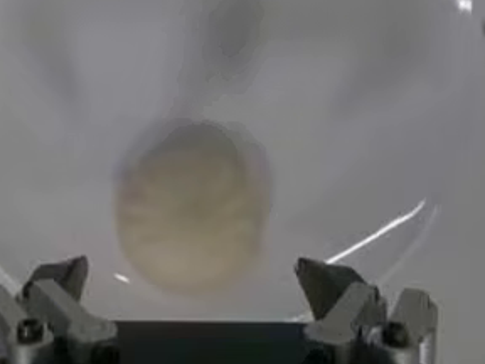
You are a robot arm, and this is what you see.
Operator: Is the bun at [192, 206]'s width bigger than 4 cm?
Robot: yes
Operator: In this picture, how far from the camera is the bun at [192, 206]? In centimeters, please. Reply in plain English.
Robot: From the lens, the bun at [192, 206] is about 31.8 cm away.
